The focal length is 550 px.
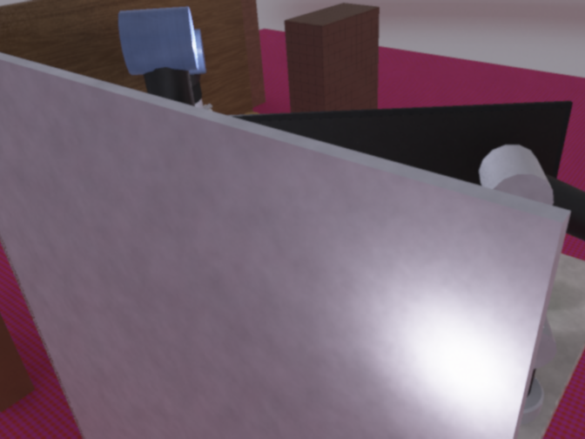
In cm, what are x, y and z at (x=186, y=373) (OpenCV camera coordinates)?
(-17.5, 25.6, 92.7)

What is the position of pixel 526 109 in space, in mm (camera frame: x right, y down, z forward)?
(357, -169, 813)

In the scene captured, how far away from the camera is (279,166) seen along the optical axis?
54.8 centimetres

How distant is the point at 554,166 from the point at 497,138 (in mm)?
115

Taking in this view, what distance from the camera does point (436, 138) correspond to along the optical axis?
84.1 cm

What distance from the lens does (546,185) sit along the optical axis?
2.103ft

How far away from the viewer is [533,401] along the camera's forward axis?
2.792 feet

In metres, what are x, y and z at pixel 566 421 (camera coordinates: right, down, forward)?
(0.954, 0.703, 1.844)

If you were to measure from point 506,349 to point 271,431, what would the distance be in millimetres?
469

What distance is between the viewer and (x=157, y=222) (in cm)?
76.0

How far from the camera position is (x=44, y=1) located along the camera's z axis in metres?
1.155

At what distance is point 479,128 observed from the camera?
830mm

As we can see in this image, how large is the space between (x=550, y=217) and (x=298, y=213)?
0.253 metres

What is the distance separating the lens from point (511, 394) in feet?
1.577

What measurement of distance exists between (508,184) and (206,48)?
1.078 metres

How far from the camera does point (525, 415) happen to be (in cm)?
84.2
